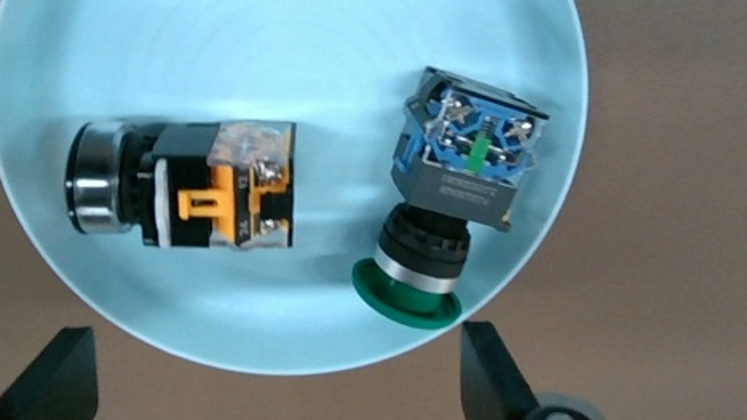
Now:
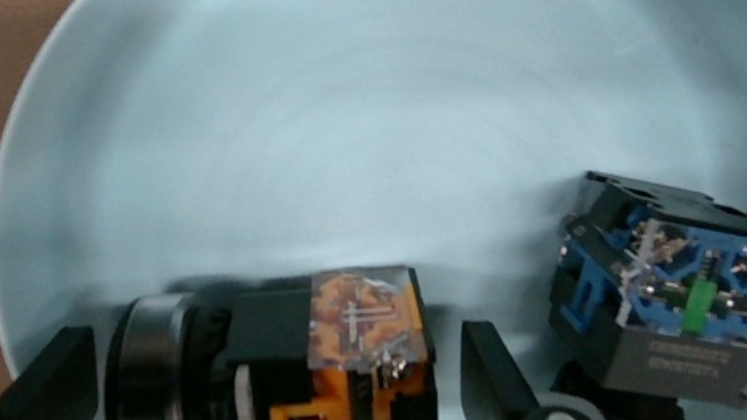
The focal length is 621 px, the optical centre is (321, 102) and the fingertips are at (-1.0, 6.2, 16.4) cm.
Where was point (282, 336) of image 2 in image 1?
[193, 147]
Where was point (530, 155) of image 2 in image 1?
[388, 51]
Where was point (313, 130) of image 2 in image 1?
[229, 14]
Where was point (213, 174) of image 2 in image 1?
[153, 41]
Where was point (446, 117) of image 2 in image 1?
[327, 16]
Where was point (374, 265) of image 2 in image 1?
[268, 120]
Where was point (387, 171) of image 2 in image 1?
[281, 51]
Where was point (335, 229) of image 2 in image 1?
[242, 90]
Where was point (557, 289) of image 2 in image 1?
[398, 150]
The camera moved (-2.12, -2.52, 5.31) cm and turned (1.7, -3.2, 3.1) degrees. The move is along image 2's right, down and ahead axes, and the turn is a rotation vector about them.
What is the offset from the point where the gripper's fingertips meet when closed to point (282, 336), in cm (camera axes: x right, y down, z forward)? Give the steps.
Same point in image 1: (193, 147)
Lens distortion: small
Corrected for the turn = (193, 147) rotated by (-1.7, 3.2, -3.1) degrees = (232, 171)
Shift in y = 171 - 336 = -165 px
Pixels from centre = 171 - 102 = 69 px
Depth = (focal length × move down - pixels from centre × move ahead) / shift = (621 × (-2.52) - 69 × 5.31) / (-165) = (-1564.92 - 366.39) / (-165) = -1931.31 / (-165) = 11.7 cm
Right of the camera = (x - centre x) × depth / focal length = (282 - 321) × 11.7 / 621 = -0.7 cm
Down from the camera = (y - centre y) × depth / focal length = (336 - 102) × 11.7 / 621 = 4.4 cm
Offset = (right, down, depth) - fingertips = (-0.7, 4.4, 11.7) - (-1.0, 6.2, 16.4) = (0.3, -1.8, -4.7) cm
Between the fingers? no
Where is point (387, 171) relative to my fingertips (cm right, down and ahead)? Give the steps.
Same point in image 1: (281, 51)
Lens distortion: small
Corrected for the turn = (281, 51) rotated by (-1.7, 3.2, -3.1) degrees = (314, 71)
Shift in y = 71 - 171 = -100 px
Pixels from centre = 71 - 102 = -31 px
Depth = (focal length × move down - pixels from centre × move ahead) / shift = (621 × (-2.52) - (-31) × 5.31) / (-100) = (-1564.92 - (-164.61)) / (-100) = -1400.31 / (-100) = 14.0 cm
Right of the camera = (x - centre x) × depth / focal length = (387 - 321) × 14.0 / 621 = 1.5 cm
Down from the camera = (y - centre y) × depth / focal length = (171 - 102) × 14.0 / 621 = 1.6 cm
Offset = (right, down, depth) - fingertips = (1.5, 1.6, 14.0) - (-1.0, 6.2, 16.4) = (2.5, -4.6, -2.4) cm
Between the fingers? no
